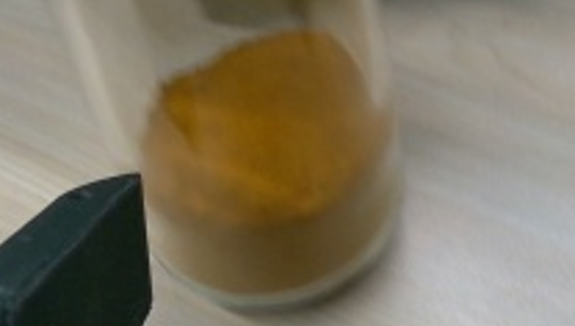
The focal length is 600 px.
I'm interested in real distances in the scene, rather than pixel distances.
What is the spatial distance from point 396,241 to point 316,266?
0.028m

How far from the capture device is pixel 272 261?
12.9cm

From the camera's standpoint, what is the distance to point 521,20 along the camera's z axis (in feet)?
0.646

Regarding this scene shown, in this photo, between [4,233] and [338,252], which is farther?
[4,233]

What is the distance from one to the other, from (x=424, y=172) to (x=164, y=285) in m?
0.074

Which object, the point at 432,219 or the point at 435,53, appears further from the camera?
the point at 435,53

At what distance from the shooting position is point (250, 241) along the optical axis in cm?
12.5

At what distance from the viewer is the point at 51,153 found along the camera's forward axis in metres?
0.185

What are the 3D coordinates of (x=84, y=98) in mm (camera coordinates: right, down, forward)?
(-64, -21, 198)

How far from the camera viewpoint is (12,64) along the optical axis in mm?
214

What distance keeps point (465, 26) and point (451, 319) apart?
0.106 meters

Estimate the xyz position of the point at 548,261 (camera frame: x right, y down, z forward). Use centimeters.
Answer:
(6.4, 2.4, 14.1)

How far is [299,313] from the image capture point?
14.1cm

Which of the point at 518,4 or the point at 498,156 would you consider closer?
the point at 498,156

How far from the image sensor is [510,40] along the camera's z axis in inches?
7.53

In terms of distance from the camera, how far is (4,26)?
229 mm

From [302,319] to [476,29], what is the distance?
0.116m
